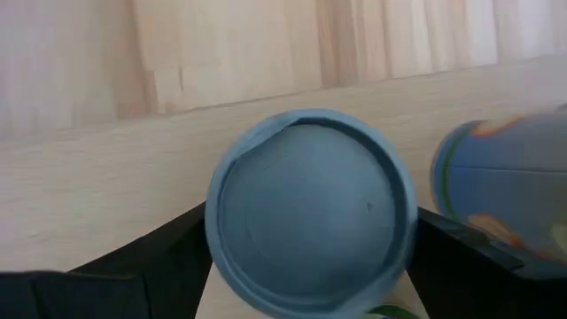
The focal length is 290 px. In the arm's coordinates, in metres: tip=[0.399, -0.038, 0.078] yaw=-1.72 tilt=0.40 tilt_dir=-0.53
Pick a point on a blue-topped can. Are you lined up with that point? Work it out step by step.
Blue-topped can: at (309, 235)
Going straight down, the gripper lands at: (308, 210)
Error right in the image ≈ -0.005 m
Error up in the image ≈ -0.004 m
Image right, in the arm's axes = (cos(yaw), sin(yaw)) = (cos(-1.72), sin(-1.72)) = (-0.149, -0.989)
Image up, in the arm's axes = (-sin(yaw), cos(yaw)) = (0.989, -0.149)
Move = error right * image right + error up * image up = -0.005 * (-0.149, -0.989) + (-0.004) * (0.989, -0.149) = (-0.003, 0.006) m
Goal = tip + move = (0.399, -0.038) + (-0.003, 0.006) = (0.396, -0.032) m
Length of the move = sqrt((-0.003)^2 + 0.006^2) = 0.007 m
Lined up (within 0.02 m)? 0.007 < 0.02, so yes
